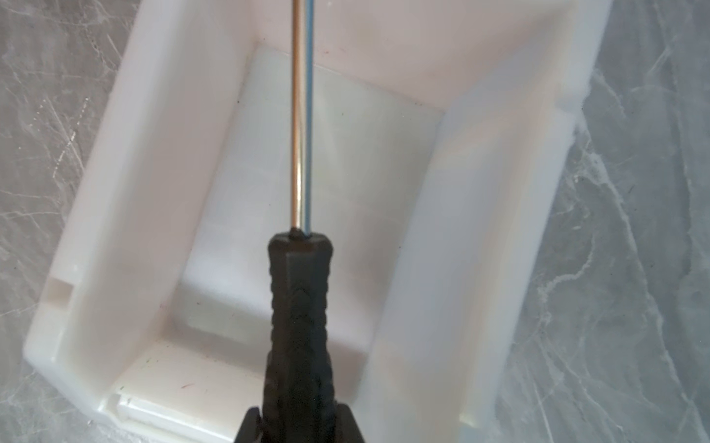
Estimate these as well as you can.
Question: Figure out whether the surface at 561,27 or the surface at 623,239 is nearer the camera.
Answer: Between the surface at 623,239 and the surface at 561,27, the lens is nearest to the surface at 561,27.

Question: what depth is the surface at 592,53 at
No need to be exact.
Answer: The surface at 592,53 lies at roughly 4 inches from the camera.

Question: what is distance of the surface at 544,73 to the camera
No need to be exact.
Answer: The distance from the camera to the surface at 544,73 comes out to 4 inches.

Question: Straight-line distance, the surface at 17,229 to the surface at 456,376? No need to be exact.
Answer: A string stretched from the surface at 17,229 to the surface at 456,376 would measure 8 inches.

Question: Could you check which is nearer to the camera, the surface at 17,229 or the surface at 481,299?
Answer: Looking at the surface at 17,229 and the surface at 481,299, what sits nearer the lens is the surface at 481,299.

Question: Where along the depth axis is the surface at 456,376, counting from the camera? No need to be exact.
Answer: The camera sees the surface at 456,376 at a depth of 4 inches.

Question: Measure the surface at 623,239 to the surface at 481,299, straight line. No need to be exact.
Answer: Going straight from the surface at 623,239 to the surface at 481,299 covers 6 inches.

